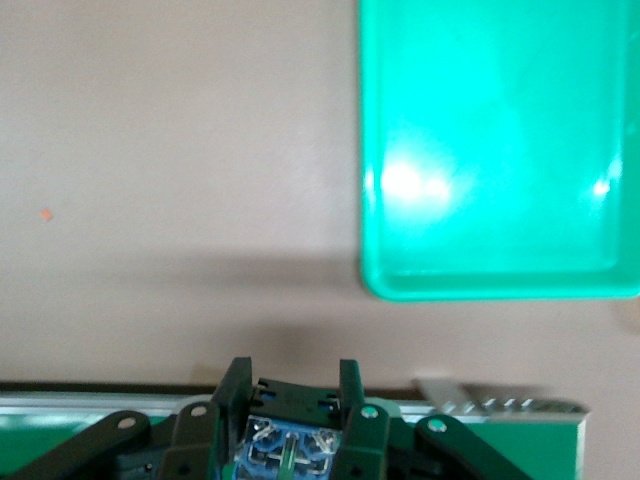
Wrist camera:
Query: Could you estimate how far the surface at (308,192) is from the camera in inches? Use a full sentence.
Result: The depth of the surface at (308,192) is 13.4 in.
Query: From the camera's viewpoint, is the surface at (465,103) closer in than the surface at (361,387)?
Result: No
Query: Find the distance between the surface at (603,77) and the camera. Answer in inches. Use a full sentence.
Result: The distance between the lens and the surface at (603,77) is 13.3 in.
Query: How far does the camera sit from the surface at (94,149) in inches? Use a full sentence.
Result: Along the camera's viewing axis, the surface at (94,149) is 13.3 in out.
Query: Distance of the surface at (310,363) relative to the surface at (94,149) in inches? Use a full sentence.
Result: The surface at (94,149) and the surface at (310,363) are 10.7 in apart.
Query: how far away is the surface at (47,387) from the camera in this shot
Answer in inches. Use a full sentence.
Result: The estimated depth of the surface at (47,387) from the camera is 13.8 in.
Query: 5.9 in — is the surface at (310,363) closer than that to the camera?
Result: No
